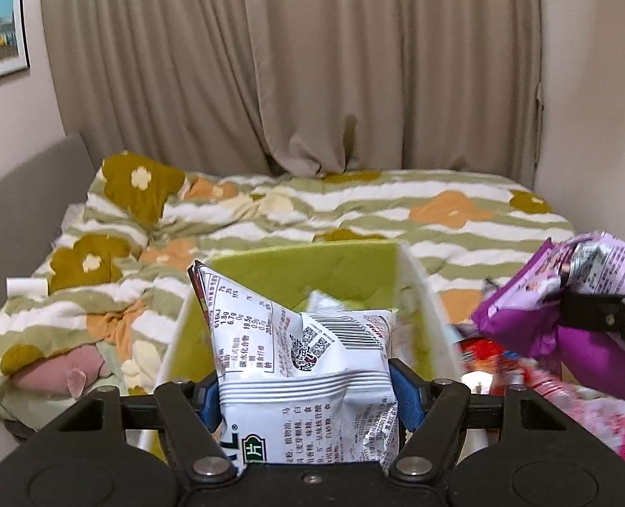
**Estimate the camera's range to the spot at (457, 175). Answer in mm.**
1257

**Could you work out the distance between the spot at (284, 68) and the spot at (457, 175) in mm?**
786

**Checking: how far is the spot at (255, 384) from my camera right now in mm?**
92

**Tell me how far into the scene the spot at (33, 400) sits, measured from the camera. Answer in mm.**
584

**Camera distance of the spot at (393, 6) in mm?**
1044

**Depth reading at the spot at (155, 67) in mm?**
1157

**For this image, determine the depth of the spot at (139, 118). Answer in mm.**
1280

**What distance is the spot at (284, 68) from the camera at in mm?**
1150

